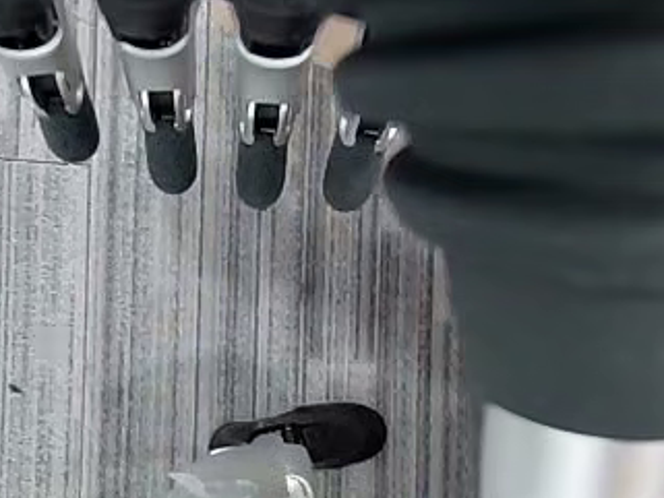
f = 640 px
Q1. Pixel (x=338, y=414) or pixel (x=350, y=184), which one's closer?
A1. Pixel (x=350, y=184).

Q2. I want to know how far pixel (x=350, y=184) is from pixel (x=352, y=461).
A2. That's roughly 55.8 cm.

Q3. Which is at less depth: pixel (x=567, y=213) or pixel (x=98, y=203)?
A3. It's pixel (x=567, y=213).

